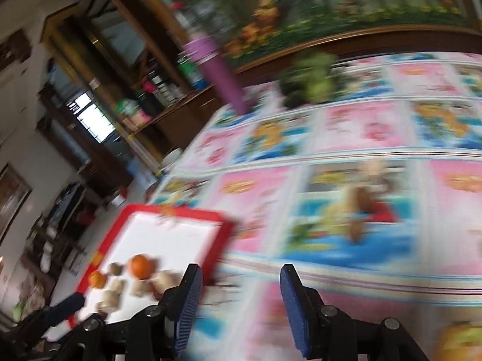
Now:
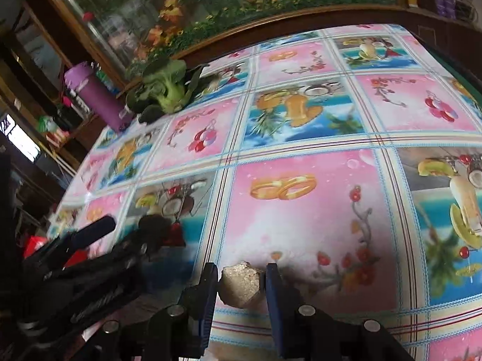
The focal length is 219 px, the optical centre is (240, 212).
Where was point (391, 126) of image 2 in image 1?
out of view
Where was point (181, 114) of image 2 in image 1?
[333, 105]
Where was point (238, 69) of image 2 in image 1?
[377, 76]
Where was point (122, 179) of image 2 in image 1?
[276, 155]
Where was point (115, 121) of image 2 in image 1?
[238, 103]
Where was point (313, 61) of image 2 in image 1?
[443, 82]
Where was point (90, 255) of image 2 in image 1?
[242, 230]
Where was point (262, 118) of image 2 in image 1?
[428, 124]
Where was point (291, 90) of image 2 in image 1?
[439, 105]
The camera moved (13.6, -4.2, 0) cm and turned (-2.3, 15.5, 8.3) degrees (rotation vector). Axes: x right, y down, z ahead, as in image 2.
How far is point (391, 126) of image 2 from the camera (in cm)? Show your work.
Same point in image 1: out of view, so can't triangulate
Estimated depth ≈ 15.1 cm
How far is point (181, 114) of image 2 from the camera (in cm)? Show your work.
Same point in image 1: (333, 105)
Lens distortion: too large to triangulate
Estimated depth ≈ 32.5 cm
